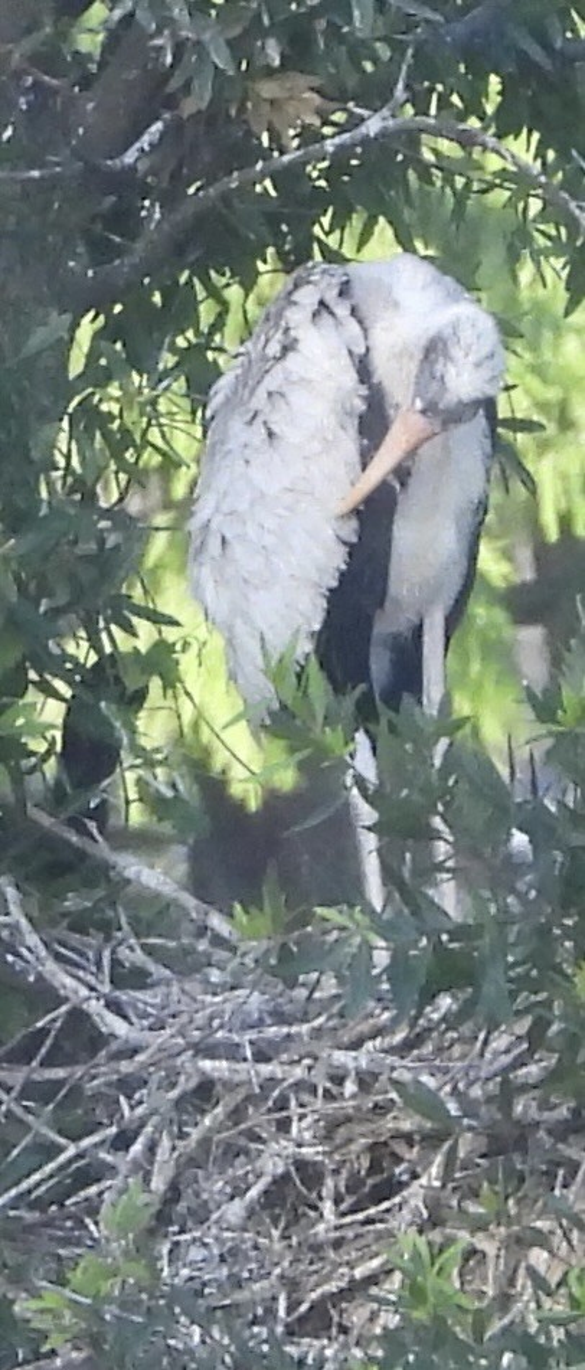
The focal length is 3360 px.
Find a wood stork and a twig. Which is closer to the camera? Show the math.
Wood stork: at (350, 478), depth ≈ 375.3 cm
Twig: at (136, 873), depth ≈ 325.9 cm
Compare the depths: 325.9 < 375.3
Closer to the camera: twig
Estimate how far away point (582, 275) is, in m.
3.69
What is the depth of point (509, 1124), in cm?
296.8
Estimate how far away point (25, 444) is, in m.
3.08
